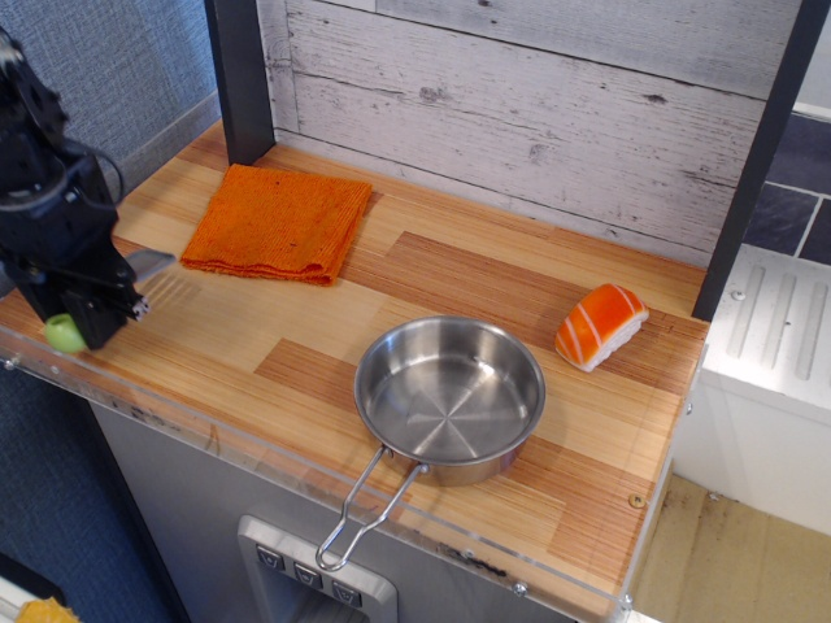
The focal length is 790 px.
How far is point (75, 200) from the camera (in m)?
0.390
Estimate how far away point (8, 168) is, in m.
0.352
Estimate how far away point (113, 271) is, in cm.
39.5
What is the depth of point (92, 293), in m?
0.405
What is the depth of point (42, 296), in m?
0.432
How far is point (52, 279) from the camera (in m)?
0.424
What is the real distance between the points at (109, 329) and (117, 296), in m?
0.042
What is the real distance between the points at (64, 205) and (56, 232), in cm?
1.4
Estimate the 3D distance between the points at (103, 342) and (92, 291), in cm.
4.1
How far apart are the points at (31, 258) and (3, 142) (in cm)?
7.6
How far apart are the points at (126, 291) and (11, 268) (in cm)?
7.2
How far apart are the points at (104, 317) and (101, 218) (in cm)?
5.7
